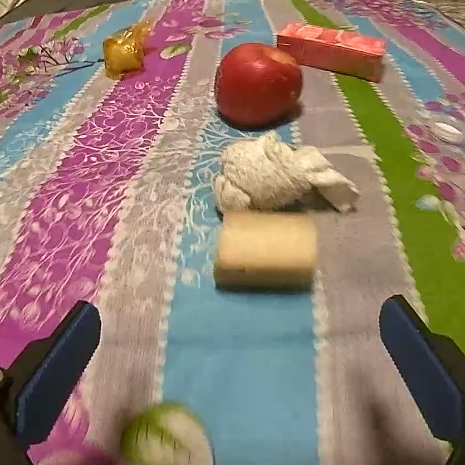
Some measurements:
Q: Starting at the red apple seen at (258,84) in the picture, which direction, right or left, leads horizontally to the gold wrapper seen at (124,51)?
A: Left.
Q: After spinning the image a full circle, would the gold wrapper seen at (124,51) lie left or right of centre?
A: Left.
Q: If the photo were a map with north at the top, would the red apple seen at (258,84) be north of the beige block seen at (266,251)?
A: Yes.
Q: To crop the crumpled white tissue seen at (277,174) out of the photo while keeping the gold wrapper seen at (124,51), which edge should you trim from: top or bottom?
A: Bottom.
